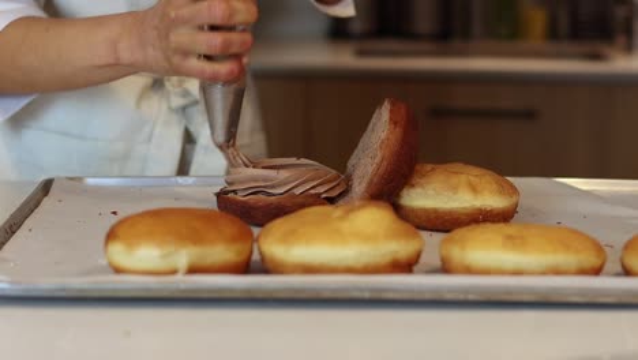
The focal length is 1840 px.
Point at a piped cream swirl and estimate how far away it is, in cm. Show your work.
Pixel: (284, 179)
Opposite edges: (226, 177), (346, 182)
Size in the image = √((346 − 226)² + (182 − 177)²) = 120 px
Real size ≈ 9.7 cm
Depth = focal length × real size / size in the image = 1840 × 9.7 / 120 = 148.7 cm
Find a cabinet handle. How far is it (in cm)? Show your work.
Pixel: (483, 113)
Opposite edges: (430, 112), (537, 113)
Size in the image = √((537 − 430)² + (113 − 112)²) = 107 px
Real size ≈ 15.4 cm
Depth = focal length × real size / size in the image = 1840 × 15.4 / 107 = 264.8 cm
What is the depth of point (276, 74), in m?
2.62
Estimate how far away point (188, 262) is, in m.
1.28
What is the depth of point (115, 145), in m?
1.85
